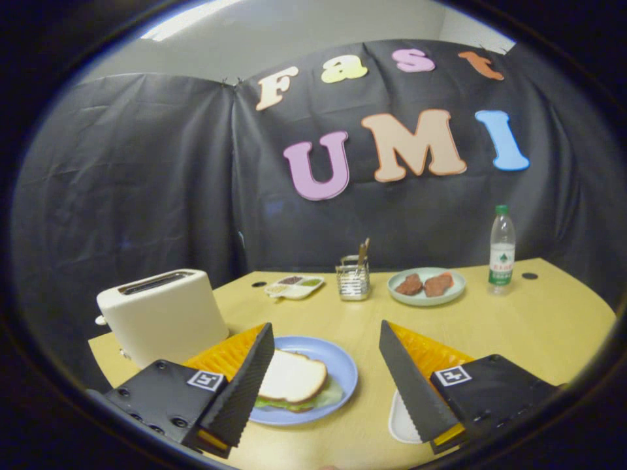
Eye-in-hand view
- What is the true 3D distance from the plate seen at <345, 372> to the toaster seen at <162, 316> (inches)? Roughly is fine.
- My estimate is 12 in.
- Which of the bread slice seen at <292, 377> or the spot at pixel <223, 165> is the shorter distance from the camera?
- The bread slice seen at <292, 377>, I think.
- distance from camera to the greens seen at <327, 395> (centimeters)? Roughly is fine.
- I'd estimate 19 cm.
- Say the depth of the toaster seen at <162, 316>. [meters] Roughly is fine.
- That's 0.26 m.
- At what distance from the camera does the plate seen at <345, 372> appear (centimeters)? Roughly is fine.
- Estimated at 23 cm.
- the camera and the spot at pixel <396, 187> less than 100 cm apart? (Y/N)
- Y
